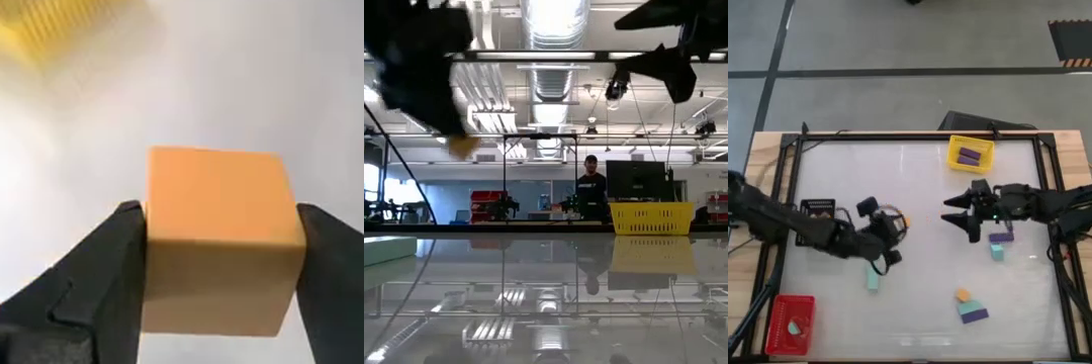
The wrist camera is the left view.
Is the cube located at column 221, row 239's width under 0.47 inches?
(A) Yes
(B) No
(B) No
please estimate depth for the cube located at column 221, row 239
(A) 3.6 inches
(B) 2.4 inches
(A) 3.6 inches
